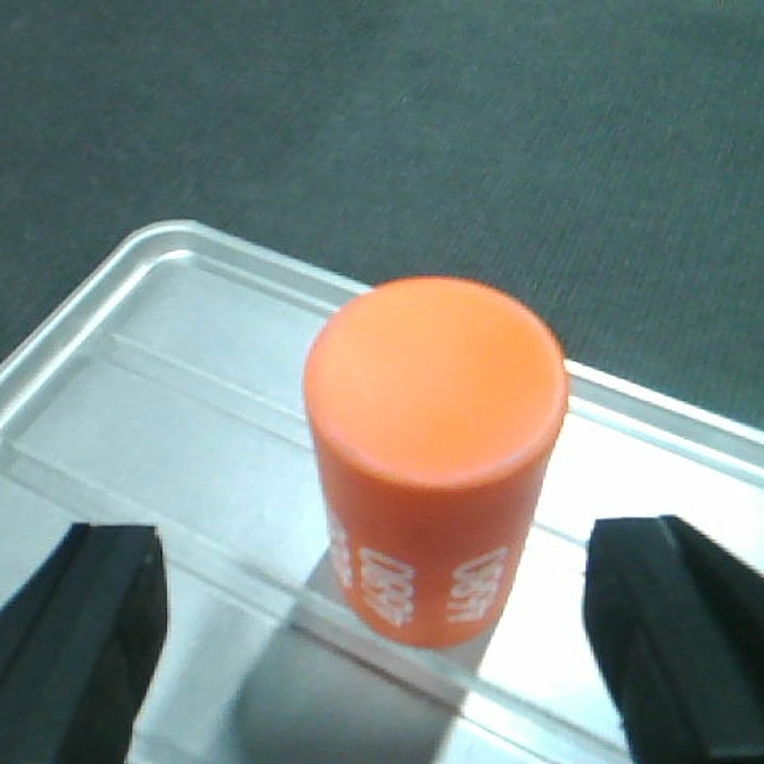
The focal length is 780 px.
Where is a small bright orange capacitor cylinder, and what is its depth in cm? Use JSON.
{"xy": [435, 382], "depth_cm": 13.8}
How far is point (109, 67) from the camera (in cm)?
33.2
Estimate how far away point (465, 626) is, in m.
0.178
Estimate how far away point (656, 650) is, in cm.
8.6
